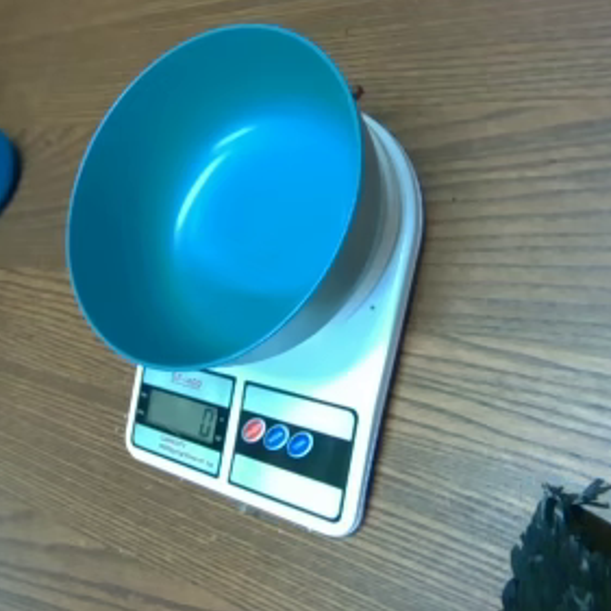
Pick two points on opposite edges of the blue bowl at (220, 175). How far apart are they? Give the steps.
Actual size ~ 16.5 cm
Edges: (133, 360), (295, 35)
Apparent size = sqrt((295 - 133)**2 + (360 - 35)**2) = 363 px
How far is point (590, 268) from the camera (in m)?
0.312
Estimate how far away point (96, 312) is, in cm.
34.8
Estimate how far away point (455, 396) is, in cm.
33.1
